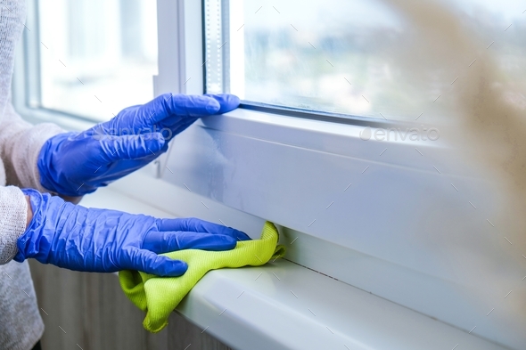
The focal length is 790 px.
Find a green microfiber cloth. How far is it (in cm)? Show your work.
Location: (199, 264)
Endpoints: (133, 302), (277, 236)
Size in pixels = sqrt((277 - 133)**2 + (302 - 236)**2) = 158 px
Physical size ~ 14.7 cm
Depth = focal length * physical size / size in pixels = 790 * 14.7 / 158 = 73.5 cm
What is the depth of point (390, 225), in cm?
65.5
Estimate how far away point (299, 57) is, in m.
0.75
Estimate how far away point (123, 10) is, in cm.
101.3
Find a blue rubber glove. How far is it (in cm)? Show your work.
Location: (114, 239)
Endpoints: (23, 233), (248, 239)
Size in pixels = sqrt((248 - 23)**2 + (239 - 233)**2) = 225 px
Physical size ~ 21.7 cm
Depth = focal length * physical size / size in pixels = 790 * 21.7 / 225 = 76.2 cm
